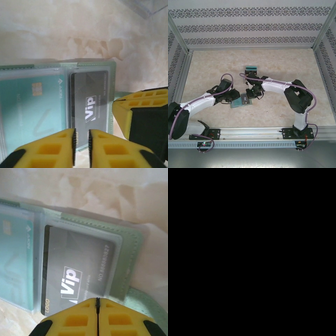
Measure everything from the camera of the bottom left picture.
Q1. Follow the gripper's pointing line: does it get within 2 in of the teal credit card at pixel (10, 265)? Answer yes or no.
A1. No.

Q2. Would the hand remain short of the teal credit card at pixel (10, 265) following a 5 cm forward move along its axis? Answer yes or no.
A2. No.

